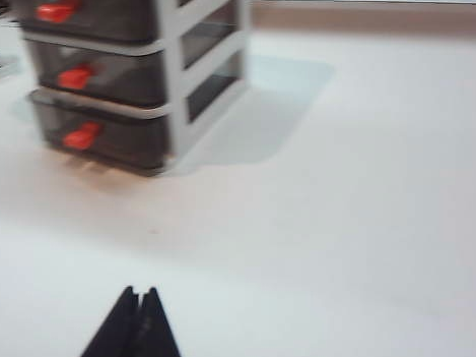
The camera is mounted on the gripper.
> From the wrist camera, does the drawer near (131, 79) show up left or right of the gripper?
I'm going with left.
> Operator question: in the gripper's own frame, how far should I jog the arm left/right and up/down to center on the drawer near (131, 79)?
It's 3.4 cm to the left and 5.9 cm down.
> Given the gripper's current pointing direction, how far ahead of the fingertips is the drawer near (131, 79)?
Approx. 22.9 cm.
